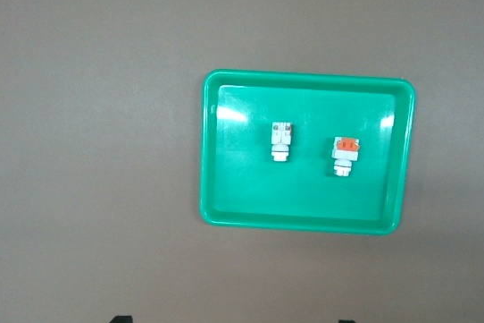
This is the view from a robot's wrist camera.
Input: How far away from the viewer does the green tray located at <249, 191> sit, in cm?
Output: 60.1 centimeters
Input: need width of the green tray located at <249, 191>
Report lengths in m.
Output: 0.332 meters
